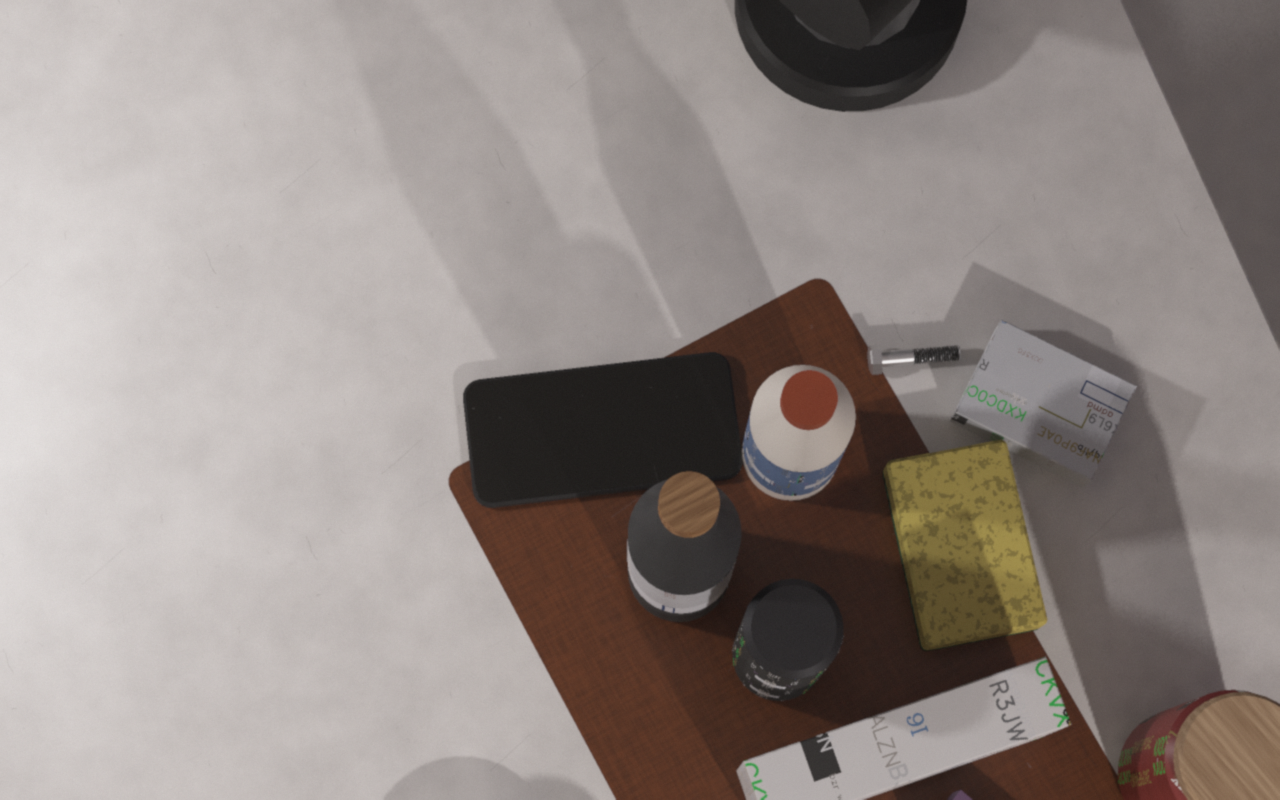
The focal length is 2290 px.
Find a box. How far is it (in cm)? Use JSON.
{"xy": [1043, 403], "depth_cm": 133.8}
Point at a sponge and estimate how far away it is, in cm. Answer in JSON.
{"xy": [964, 545], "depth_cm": 131.8}
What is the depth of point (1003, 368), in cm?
134.3
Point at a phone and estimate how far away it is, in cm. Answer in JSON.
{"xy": [600, 429], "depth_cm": 135.1}
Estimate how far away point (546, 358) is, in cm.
136.9
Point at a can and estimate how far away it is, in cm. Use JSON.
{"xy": [787, 639], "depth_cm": 119.9}
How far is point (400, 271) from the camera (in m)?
1.381
